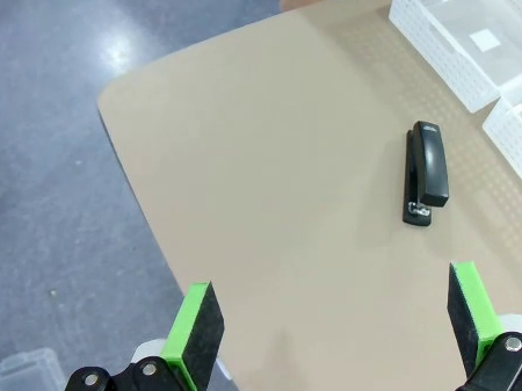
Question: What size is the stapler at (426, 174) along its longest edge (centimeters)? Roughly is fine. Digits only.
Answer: 12

